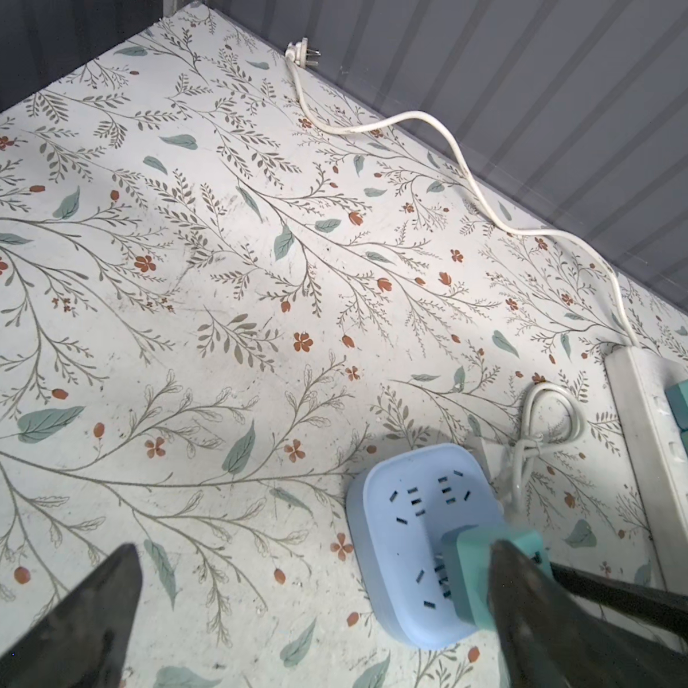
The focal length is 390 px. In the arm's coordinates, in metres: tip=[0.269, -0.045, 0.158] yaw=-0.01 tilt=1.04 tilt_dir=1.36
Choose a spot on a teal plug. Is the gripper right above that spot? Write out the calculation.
Teal plug: pixel (468, 540)
Where the gripper would land: (223, 581)
Offset right in the picture ≈ 0.116 m
Offset up in the picture ≈ 0.016 m
Picture right, in the arm's axes = (cos(yaw), sin(yaw)) = (cos(-0.01), sin(-0.01)) = (1.000, -0.010)
Picture up, in the arm's axes = (-sin(yaw), cos(yaw)) = (0.010, 1.000)
Move = offset right × picture right + offset up × picture up = 0.116 × (1.000, -0.010) + 0.016 × (0.010, 1.000) = (0.116, 0.015) m
Target = tip + move = (0.269, -0.045) + (0.116, 0.015) = (0.385, -0.030) m
Length of the move = √(0.116² + 0.015²) = 0.117 m
Lined up (within 0.02 m)? 0.117 ≥ 0.02, so no
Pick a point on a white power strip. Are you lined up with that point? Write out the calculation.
White power strip: pixel (640, 374)
Where the gripper would land: (223, 581)
Offset right in the picture ≈ 0.378 m
Offset up in the picture ≈ 0.163 m
Picture right, in the arm's axes = (cos(yaw), sin(yaw)) = (cos(-0.01), sin(-0.01)) = (1.000, -0.010)
Picture up, in the arm's axes = (-sin(yaw), cos(yaw)) = (0.010, 1.000)
Move = offset right × picture right + offset up × picture up = 0.378 × (1.000, -0.010) + 0.163 × (0.010, 1.000) = (0.380, 0.159) m
Target = tip + move = (0.269, -0.045) + (0.380, 0.159) = (0.649, 0.114) m
Length of the move = √(0.380² + 0.159²) = 0.412 m
Lined up (within 0.02 m)? 0.412 ≥ 0.02, so no
